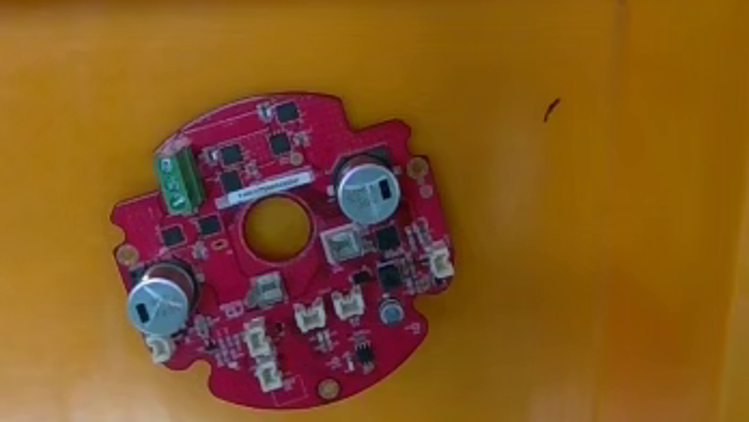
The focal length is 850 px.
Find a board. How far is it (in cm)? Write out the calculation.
Pixel: (280, 248)
Edges: (128, 290), (443, 212)
Size in pixels = √((443 - 128)² + (290 - 212)²) = 325 px
True size ≈ 8.8 cm
Distance from the camera = focal length · true size / size in pixels = 850 · 8.8 / 325 = 23.0 cm
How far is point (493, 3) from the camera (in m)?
0.229
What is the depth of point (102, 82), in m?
0.226
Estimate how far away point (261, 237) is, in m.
0.239
